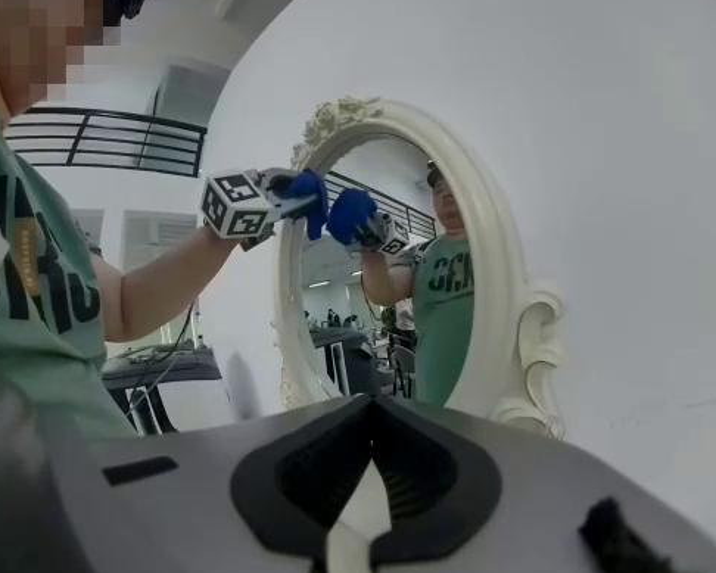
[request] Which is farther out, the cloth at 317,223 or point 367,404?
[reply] cloth at 317,223
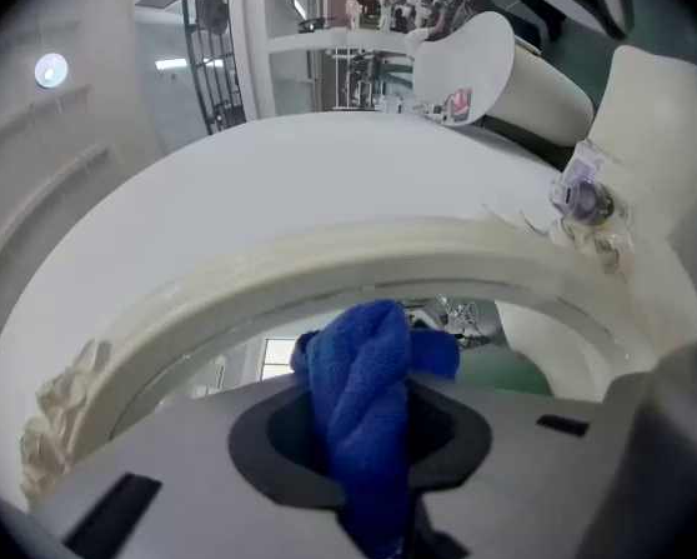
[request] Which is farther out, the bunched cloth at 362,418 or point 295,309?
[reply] point 295,309
